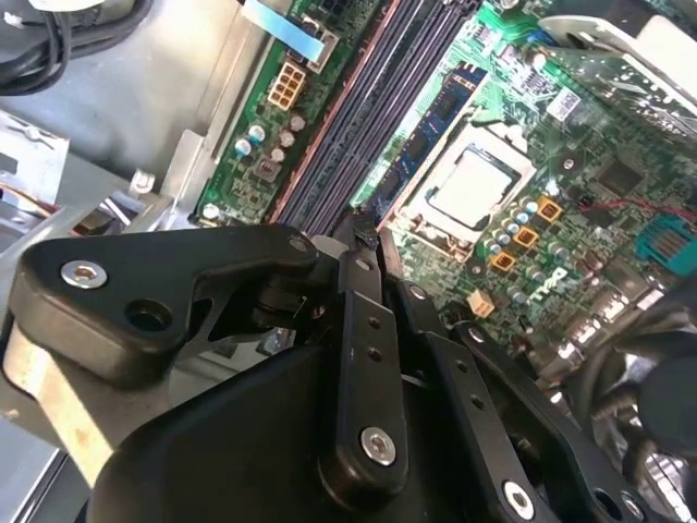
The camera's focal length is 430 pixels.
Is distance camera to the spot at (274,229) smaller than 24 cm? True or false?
true
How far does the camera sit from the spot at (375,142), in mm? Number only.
210
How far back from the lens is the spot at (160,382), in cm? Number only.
7.1
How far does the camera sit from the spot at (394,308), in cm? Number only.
12.1
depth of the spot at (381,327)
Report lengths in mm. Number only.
95
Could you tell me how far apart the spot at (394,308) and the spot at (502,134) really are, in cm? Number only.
13.5
